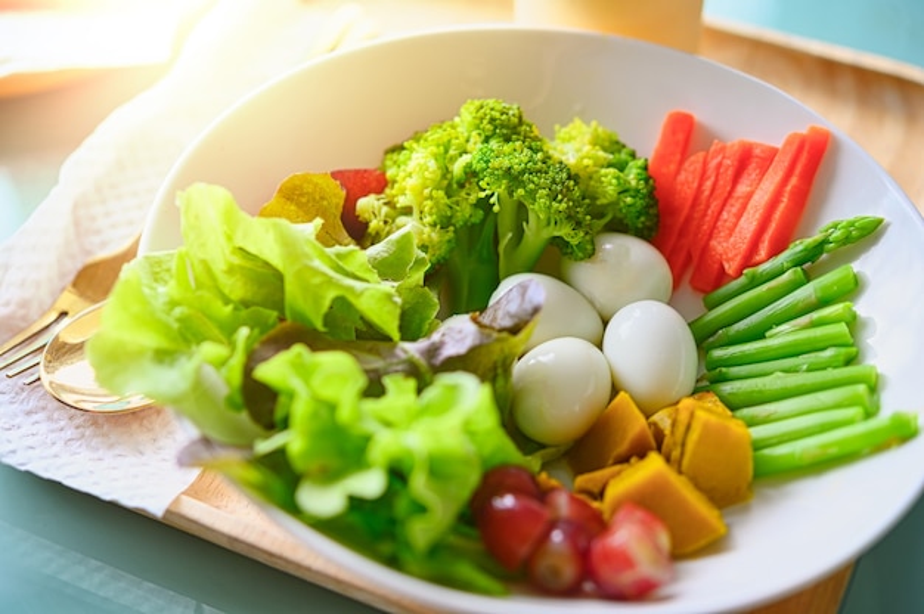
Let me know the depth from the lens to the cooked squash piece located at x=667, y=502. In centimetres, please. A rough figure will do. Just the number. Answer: 43
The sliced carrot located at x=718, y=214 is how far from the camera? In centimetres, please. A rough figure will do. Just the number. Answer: 54
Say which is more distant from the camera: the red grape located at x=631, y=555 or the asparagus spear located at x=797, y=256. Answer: asparagus spear
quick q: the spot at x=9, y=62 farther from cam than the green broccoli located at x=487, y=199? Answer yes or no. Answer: yes
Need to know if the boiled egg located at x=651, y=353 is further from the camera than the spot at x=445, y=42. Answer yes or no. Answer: no
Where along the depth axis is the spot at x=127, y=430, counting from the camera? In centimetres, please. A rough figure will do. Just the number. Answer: 49
